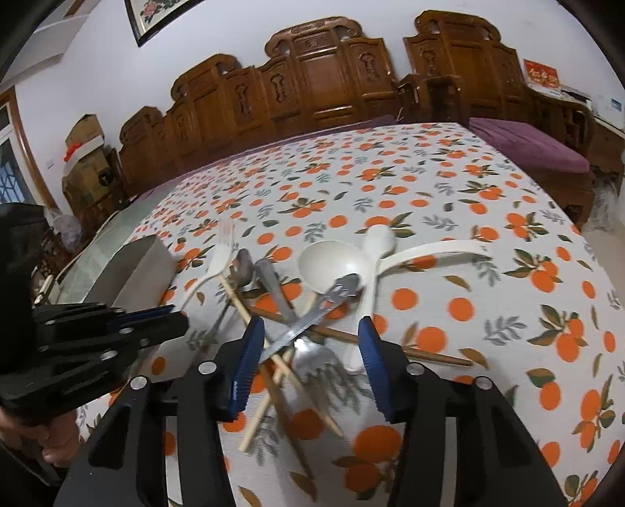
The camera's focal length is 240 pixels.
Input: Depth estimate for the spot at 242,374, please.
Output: 7.7 cm
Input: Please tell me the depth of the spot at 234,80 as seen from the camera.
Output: 102.5 cm
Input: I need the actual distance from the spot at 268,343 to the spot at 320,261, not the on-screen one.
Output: 7.8 cm
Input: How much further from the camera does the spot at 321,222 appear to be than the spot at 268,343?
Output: 9.8 cm
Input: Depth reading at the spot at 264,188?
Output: 40.1 cm
